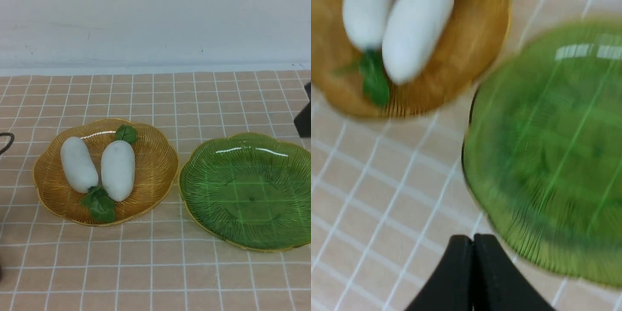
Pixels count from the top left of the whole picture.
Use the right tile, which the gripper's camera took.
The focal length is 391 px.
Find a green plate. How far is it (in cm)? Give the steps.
Location: (597, 150)
Edge pixels: (594, 18), (594, 282)
Span in the image = 282 - 18 = 264 px
Physical span ≈ 23.5 cm
Depth = focal length * physical span / span in the image = 391 * 23.5 / 264 = 34.8 cm
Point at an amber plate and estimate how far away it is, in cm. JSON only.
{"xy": [476, 56], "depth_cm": 42.1}
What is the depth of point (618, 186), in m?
0.362
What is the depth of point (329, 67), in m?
0.456
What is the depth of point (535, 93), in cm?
39.8
